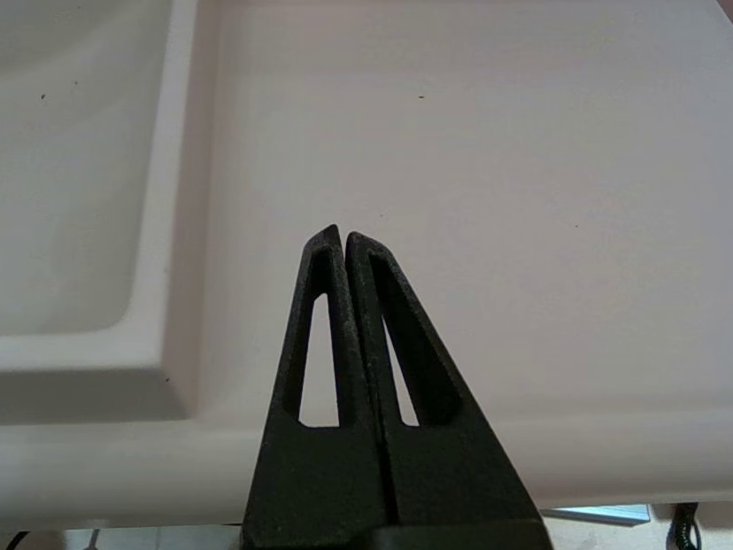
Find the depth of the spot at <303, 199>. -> 0.31 m
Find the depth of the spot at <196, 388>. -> 0.24 m
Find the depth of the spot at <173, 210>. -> 0.24 m
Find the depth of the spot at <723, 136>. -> 0.36 m
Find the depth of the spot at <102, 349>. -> 0.20 m
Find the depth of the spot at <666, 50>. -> 0.40 m
